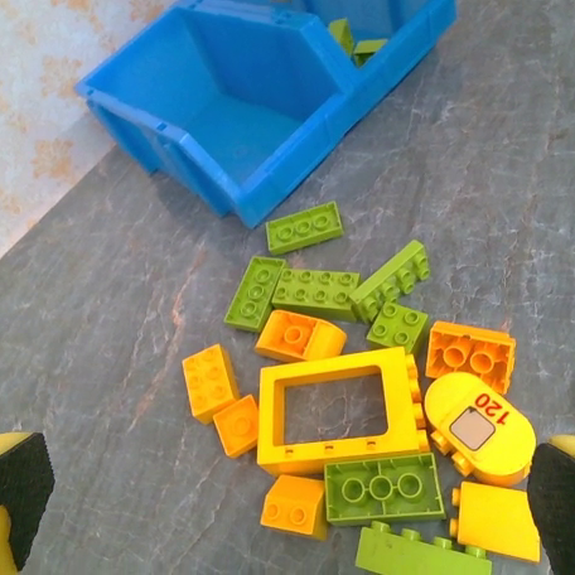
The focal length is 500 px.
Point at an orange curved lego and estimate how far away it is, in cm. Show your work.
Location: (489, 439)
Edge pixels: (453, 455), (507, 401)
Size in pixels = sqrt((507 - 453)**2 + (455 - 401)**2) = 76 px
True size ~ 4.2 cm
Depth = focal length * true size / size in pixels = 500 * 4.2 / 76 = 27.6 cm
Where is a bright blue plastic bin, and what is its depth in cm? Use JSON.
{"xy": [235, 92], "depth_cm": 58.4}
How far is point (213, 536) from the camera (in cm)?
31.4
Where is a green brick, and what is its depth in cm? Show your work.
Location: (392, 487)
Edge pixels: (326, 493), (439, 485)
Size in pixels = sqrt((439 - 326)**2 + (493 - 485)**2) = 113 px
True size ~ 6.4 cm
Depth = focal length * true size / size in pixels = 500 * 6.4 / 113 = 28.3 cm
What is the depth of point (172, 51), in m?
0.543
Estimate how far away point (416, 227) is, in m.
0.397
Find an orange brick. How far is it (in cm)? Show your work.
Location: (212, 391)
Edge pixels: (202, 350), (217, 412)
Size in pixels = sqrt((217 - 202)**2 + (412 - 350)**2) = 64 px
True size ~ 4.8 cm
Depth = focal length * true size / size in pixels = 500 * 4.8 / 64 = 37.5 cm
